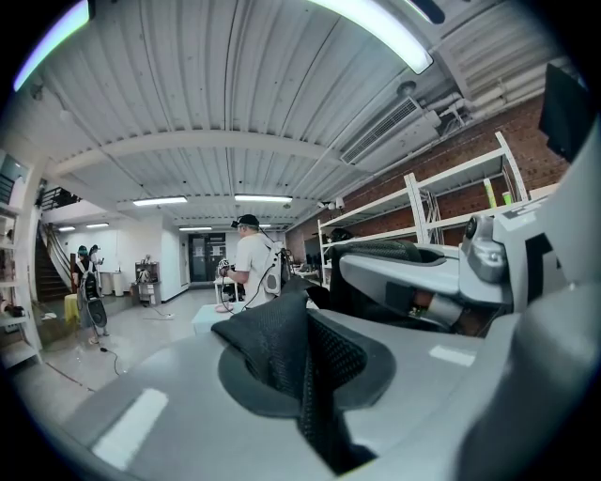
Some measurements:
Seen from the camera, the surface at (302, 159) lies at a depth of 7.6 feet.
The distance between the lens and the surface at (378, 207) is 6.1 feet.
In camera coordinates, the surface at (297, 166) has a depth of 8.4 feet.
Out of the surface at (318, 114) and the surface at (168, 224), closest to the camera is the surface at (318, 114).
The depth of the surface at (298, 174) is 9.3 feet.
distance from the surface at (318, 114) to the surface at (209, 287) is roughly 21.4 feet
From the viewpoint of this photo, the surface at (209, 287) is 17.0 feet away.
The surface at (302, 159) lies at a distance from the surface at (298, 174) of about 1.7 feet.
